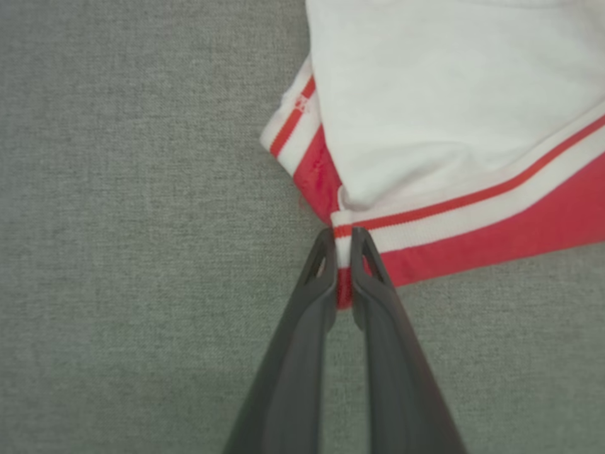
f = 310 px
Camera-to-surface at x=602, y=358 range in inches? Just the number.
4.4
Depth estimate for the surface at x=14, y=396, please. I need it in inches. Just the number.
5.1
Looking at this photo, what's the depth of the surface at x=305, y=111 in inches? Just the number.
4.7
